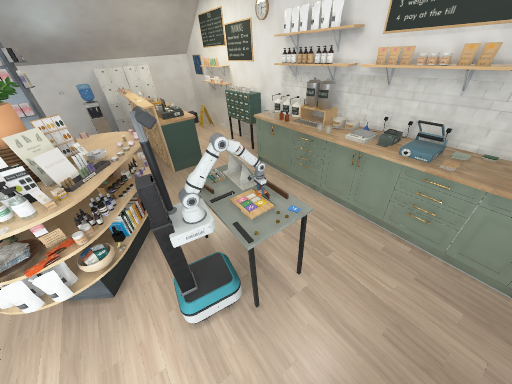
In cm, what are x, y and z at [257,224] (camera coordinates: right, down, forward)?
(1.1, 22.8, 146.0)

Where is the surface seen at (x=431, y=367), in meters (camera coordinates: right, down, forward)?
(1.184, 1.184, 1.403)

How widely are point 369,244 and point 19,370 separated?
3154 mm

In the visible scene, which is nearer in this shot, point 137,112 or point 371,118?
point 137,112

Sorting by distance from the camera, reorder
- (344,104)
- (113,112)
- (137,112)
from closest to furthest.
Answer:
(137,112) < (344,104) < (113,112)

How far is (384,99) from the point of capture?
94.08 inches

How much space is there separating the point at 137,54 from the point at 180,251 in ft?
20.431

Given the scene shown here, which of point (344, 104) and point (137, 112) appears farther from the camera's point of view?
point (344, 104)

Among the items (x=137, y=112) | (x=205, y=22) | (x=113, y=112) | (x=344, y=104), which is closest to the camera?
(x=137, y=112)

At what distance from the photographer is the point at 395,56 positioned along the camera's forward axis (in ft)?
6.664

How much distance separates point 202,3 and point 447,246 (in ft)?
19.989

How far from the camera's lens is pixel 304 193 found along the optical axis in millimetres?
3123

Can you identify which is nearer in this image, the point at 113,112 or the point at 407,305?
the point at 407,305

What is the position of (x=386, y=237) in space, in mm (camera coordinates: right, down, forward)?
(1470, 512, 2342)

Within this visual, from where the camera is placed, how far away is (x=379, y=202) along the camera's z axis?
7.568ft

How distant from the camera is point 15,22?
3627 millimetres

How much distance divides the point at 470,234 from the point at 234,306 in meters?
2.084

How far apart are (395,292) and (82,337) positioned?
2.650 meters

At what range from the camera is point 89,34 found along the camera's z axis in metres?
4.378

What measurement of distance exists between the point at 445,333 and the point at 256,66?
439.7 centimetres

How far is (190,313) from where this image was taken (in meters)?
1.585

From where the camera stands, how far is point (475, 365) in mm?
1398

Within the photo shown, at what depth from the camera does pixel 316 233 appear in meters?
2.452
